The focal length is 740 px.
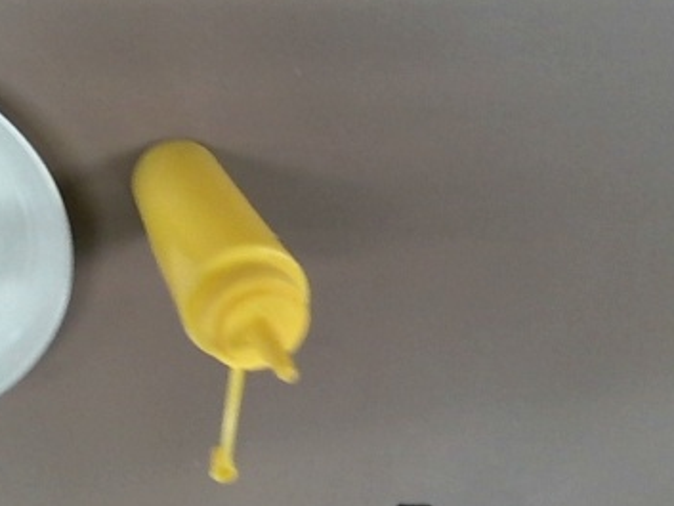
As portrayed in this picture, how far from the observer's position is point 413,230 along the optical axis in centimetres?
45.0

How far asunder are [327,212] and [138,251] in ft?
0.356

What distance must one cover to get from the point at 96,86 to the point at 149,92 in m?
0.026

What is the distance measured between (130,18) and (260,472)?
30.4 cm

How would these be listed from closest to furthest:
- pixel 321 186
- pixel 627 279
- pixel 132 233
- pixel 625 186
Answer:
1. pixel 132 233
2. pixel 321 186
3. pixel 625 186
4. pixel 627 279

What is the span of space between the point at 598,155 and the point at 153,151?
0.902ft

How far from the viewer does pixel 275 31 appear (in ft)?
1.208

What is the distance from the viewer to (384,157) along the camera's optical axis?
42.2cm

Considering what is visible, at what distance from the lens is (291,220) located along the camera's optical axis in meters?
0.418

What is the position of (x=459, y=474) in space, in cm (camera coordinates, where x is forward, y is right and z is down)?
(56.2, 8.8, 16.4)

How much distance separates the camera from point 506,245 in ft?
1.578

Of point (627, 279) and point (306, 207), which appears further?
point (627, 279)

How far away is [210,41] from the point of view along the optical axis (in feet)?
1.174

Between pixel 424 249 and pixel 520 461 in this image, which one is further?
pixel 520 461

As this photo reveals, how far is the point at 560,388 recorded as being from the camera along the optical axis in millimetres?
560

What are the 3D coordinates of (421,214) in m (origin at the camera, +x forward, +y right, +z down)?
(0.447, 0.048, -0.023)

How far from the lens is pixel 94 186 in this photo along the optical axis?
367mm
